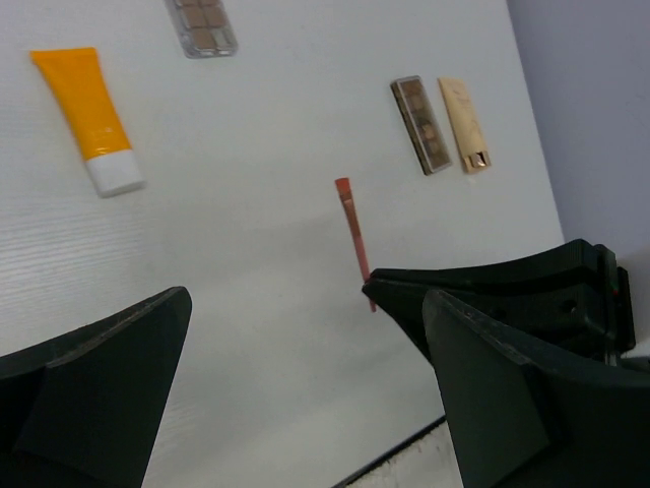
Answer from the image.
How far should the jaws open to grab the beige tube @ [465, 122]? -> ~3.9 centimetres
what depth is the beige tube @ [465, 122] at -> ~55.2 centimetres
How long does the beige tube @ [465, 122] measure from end to end? -> ~14.3 centimetres
